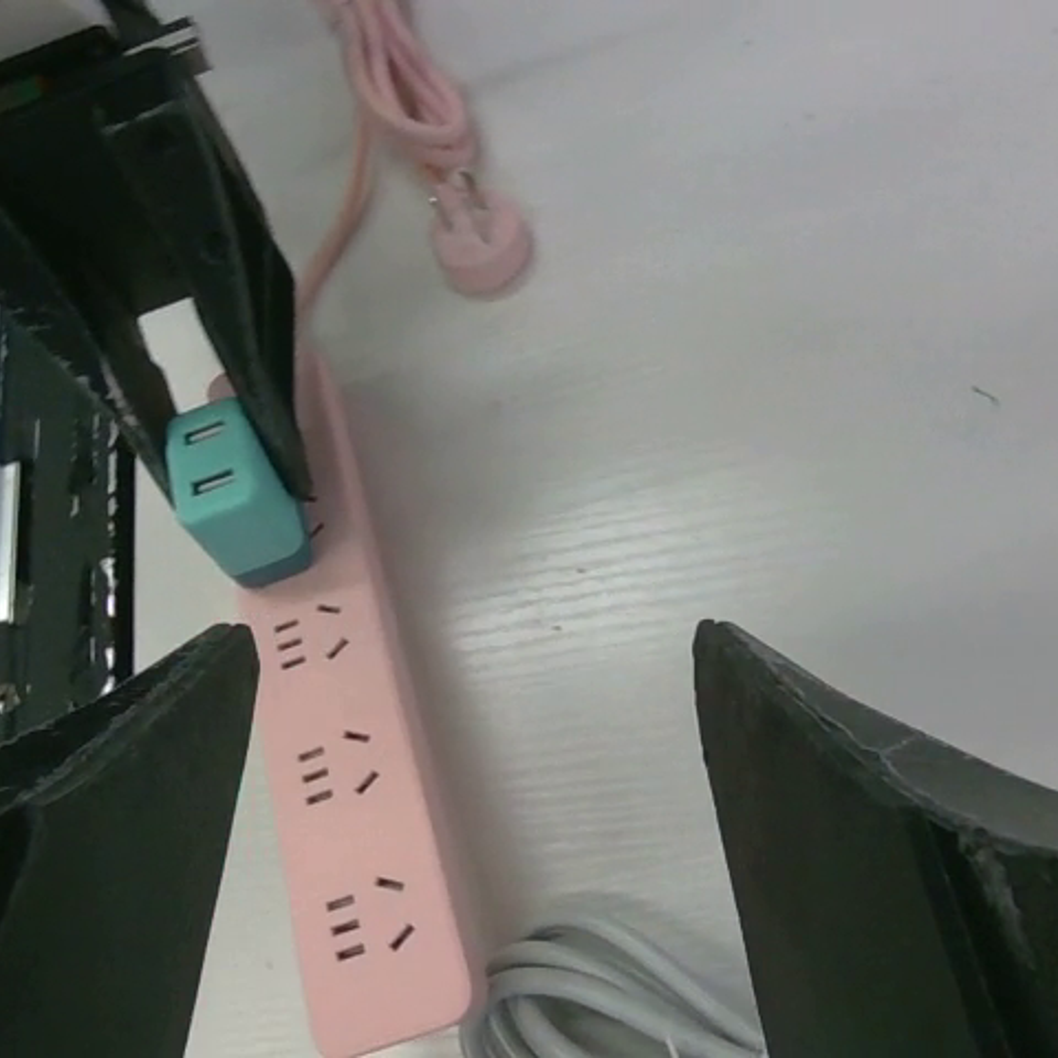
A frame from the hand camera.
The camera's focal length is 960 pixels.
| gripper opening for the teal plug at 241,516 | 28mm |
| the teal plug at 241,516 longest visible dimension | 57mm |
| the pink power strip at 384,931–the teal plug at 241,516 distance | 117mm |
